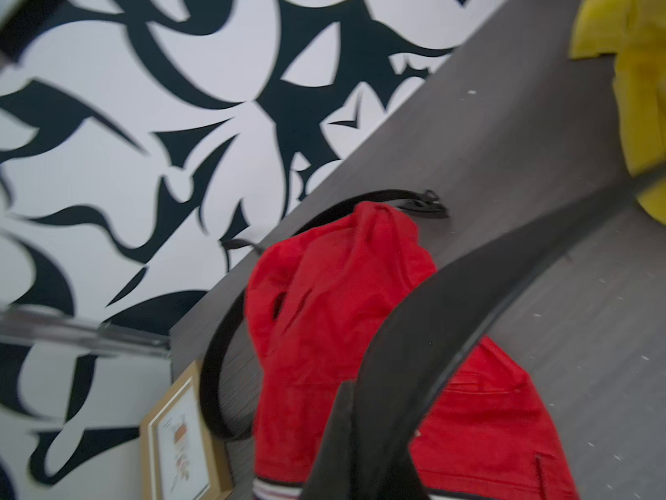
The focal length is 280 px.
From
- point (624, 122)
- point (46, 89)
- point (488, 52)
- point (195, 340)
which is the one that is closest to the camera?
point (624, 122)

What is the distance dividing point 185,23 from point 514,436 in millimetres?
531

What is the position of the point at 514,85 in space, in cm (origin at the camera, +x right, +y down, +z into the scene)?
(27.8, -23.6, 39.6)

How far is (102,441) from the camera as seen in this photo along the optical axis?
1.596 feet

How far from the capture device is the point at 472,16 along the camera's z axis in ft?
1.64

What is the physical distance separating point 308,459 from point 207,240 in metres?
0.53

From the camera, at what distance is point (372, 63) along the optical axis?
1.588 ft

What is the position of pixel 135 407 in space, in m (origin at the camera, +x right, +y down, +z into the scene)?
(-0.352, 0.265, 0.548)

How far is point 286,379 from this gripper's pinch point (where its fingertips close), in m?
0.17

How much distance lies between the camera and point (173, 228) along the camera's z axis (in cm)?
50.5

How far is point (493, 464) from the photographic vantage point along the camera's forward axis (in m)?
0.19

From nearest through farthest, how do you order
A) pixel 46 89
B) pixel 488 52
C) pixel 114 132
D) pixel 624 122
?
pixel 624 122 → pixel 46 89 → pixel 114 132 → pixel 488 52

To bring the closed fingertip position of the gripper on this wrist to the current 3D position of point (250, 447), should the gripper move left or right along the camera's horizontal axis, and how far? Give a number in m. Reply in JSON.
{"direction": "left", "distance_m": 0.120}

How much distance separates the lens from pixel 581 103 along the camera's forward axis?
33.0 centimetres

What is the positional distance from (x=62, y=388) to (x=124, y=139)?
38.6cm

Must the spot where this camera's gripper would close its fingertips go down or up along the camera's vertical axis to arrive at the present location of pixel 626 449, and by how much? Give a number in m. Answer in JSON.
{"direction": "down", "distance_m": 0.104}

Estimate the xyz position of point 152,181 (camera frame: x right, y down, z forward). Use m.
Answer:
(-0.272, -0.099, 0.448)

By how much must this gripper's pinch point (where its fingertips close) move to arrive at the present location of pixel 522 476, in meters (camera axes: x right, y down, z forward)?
(0.121, 0.098, 0.088)

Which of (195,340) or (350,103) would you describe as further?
(195,340)

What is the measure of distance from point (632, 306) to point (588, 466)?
13.7cm

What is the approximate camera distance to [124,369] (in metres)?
0.57

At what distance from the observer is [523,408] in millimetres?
209

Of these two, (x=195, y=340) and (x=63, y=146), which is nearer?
(x=63, y=146)

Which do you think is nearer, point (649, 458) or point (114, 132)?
point (649, 458)

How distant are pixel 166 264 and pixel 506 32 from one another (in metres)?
0.72

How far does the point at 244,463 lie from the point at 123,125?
17.93 inches

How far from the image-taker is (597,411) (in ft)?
0.74
